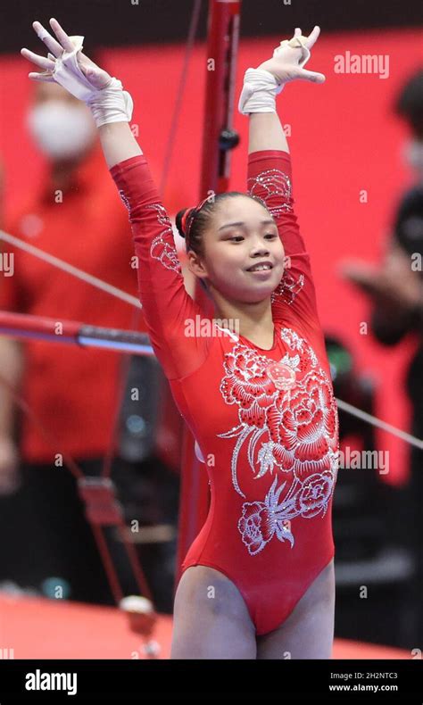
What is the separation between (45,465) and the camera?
19.9ft

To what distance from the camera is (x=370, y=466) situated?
6.16m

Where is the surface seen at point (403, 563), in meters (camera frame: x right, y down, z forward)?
(0.52, 0.57, 6.46)

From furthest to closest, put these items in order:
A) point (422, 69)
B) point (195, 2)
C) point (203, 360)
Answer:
point (422, 69)
point (195, 2)
point (203, 360)

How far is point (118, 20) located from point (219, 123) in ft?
2.14

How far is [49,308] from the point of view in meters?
5.59

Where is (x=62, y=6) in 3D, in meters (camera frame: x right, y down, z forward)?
(-0.25, -0.59, 4.09)

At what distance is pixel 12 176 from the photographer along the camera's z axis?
6539mm

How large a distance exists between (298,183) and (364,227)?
1.53ft

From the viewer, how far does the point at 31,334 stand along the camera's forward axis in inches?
159

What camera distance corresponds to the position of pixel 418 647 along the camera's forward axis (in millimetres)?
6059

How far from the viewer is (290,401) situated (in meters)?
3.20

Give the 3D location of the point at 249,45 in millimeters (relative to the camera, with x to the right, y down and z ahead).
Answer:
(67, -545, 4250)

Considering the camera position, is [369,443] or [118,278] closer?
[118,278]

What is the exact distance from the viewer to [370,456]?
5656 millimetres

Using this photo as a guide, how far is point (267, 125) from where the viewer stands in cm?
342

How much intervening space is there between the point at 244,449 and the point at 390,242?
2.96m

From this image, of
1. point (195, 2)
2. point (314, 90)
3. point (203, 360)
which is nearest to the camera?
point (203, 360)

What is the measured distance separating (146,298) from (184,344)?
82 mm

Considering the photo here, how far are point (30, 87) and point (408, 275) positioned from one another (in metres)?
1.08

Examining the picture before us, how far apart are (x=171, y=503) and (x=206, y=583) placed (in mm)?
2964

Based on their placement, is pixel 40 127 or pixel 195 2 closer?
pixel 195 2

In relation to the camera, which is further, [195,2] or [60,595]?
[60,595]
